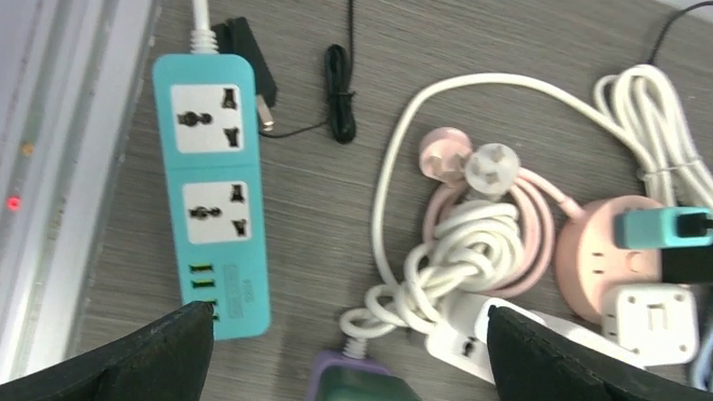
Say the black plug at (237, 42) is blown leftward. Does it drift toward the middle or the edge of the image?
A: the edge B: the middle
A
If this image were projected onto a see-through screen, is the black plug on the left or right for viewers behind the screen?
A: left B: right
B
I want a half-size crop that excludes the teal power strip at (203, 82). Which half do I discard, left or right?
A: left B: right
A
